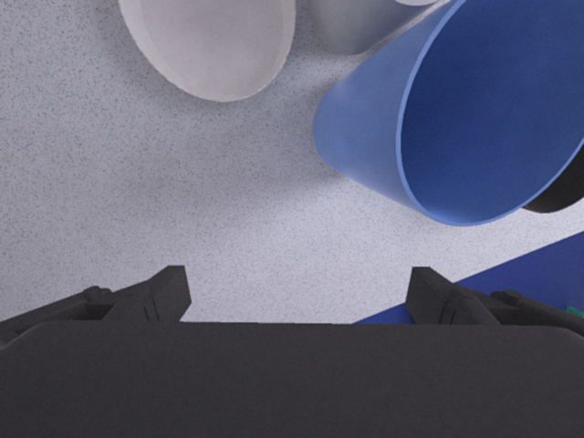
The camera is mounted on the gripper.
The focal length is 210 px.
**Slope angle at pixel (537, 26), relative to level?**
Around 90°.

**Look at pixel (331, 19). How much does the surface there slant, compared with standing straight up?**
Around 1°.

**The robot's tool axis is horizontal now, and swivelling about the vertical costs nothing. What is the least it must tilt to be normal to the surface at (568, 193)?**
Around 4°.

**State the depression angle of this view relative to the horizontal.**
Around 66°.

